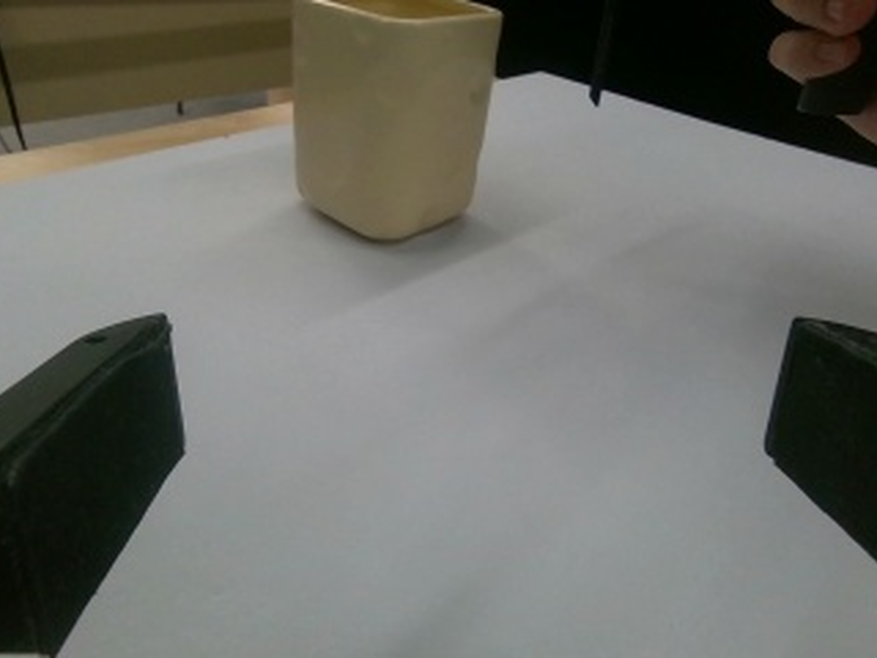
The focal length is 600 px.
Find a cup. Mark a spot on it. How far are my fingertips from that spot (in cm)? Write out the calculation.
Where the fingertips would meet: pixel (464, 339), depth ≈ 11.2 cm
Cup: pixel (393, 56), depth ≈ 25.7 cm
Ahead = object depth - fingertip depth = 25.7 - 11.2 = 14.5 cm
Right of the fingertips ≈ -1.8 cm
Down from the fingertips ≈ -12.0 cm
Distance = √(ahead² + right² + down²) = √(14.5² + (-1.8)² + (-12.0)²) = 18.9 cm
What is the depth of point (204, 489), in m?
0.188
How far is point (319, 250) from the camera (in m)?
0.310
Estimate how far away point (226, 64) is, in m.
1.587
